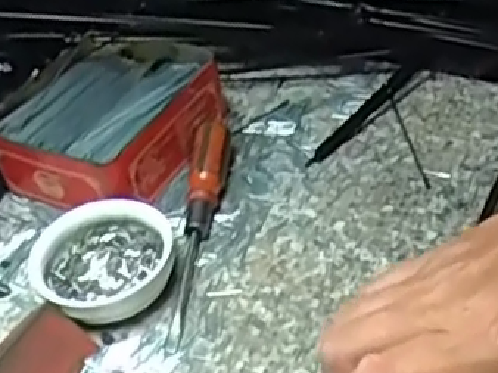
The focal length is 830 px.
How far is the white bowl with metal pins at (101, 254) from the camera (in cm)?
43.2
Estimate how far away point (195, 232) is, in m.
0.444
